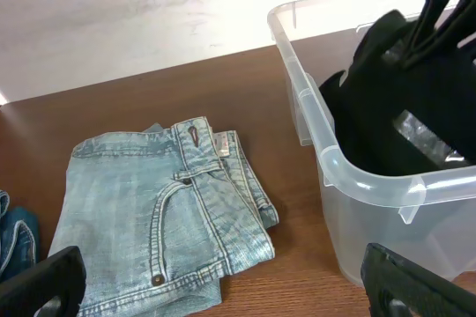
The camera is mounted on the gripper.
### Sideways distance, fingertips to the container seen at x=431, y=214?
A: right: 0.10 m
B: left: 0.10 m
A

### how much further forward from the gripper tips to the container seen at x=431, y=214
0.04 m

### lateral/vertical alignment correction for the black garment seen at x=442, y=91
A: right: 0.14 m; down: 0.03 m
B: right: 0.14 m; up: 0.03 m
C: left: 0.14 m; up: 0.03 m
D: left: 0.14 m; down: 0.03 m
B

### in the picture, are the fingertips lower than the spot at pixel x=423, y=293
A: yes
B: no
B

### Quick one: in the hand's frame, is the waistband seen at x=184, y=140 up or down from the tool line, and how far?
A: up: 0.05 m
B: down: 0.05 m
B

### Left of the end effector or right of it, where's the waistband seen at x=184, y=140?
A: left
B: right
A

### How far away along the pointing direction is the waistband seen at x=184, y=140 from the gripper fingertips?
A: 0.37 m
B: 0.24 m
B

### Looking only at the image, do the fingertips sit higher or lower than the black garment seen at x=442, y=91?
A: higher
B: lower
B

